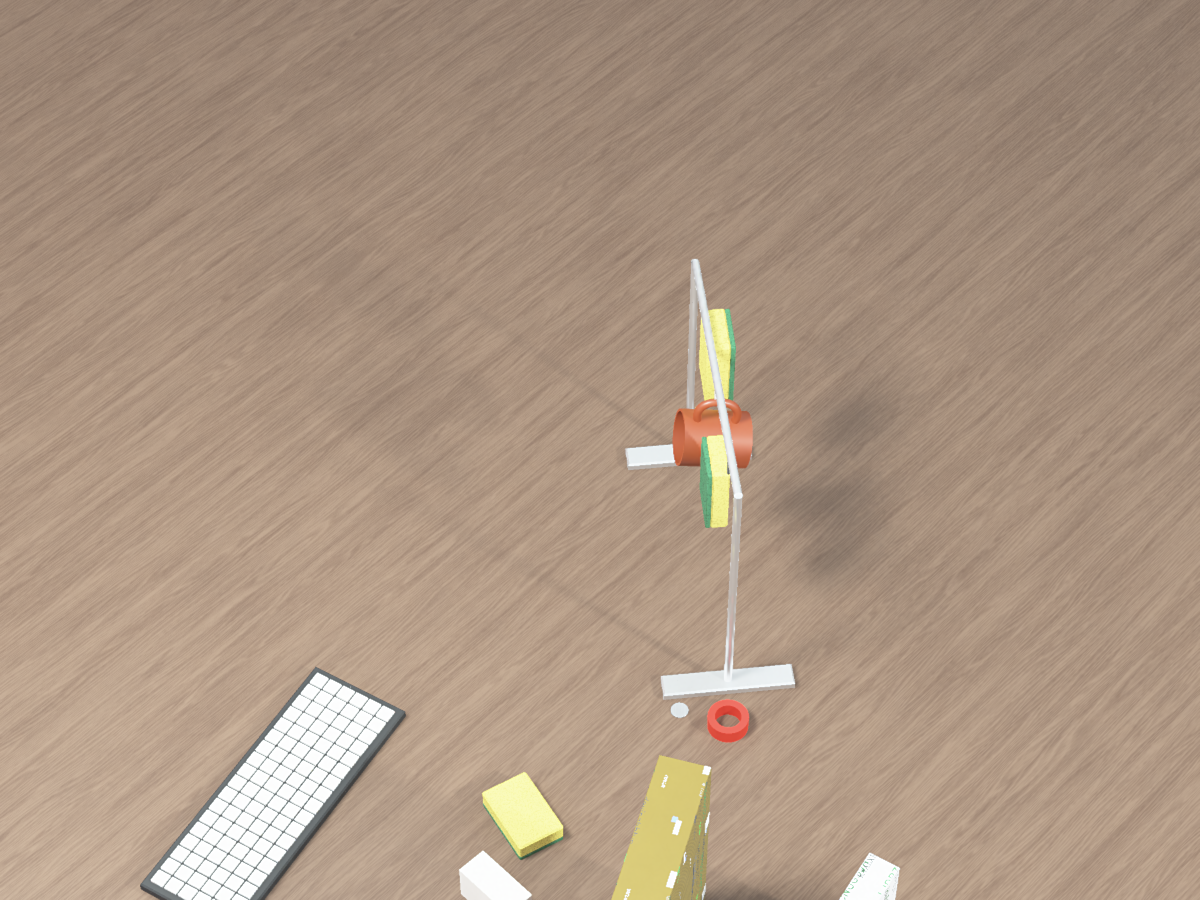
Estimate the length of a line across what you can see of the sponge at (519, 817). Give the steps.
True size ≈ 6.3 cm
Endpoints: (501, 830), (545, 801)
Size in pixels = √((545 − 501)² + (830 − 801)²) = 53 px
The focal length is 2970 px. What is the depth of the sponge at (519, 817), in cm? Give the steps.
Depth = focal length × true size ÷ size in pixels = 2970 × 6.3 ÷ 53 = 353.0 cm
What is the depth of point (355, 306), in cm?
399.8
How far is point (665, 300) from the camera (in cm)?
400.5
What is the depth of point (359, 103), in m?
4.253
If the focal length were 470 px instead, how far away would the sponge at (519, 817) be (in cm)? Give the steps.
Depth = focal length × true size ÷ size in pixels = 470 × 6.3 ÷ 53 = 55.9 cm
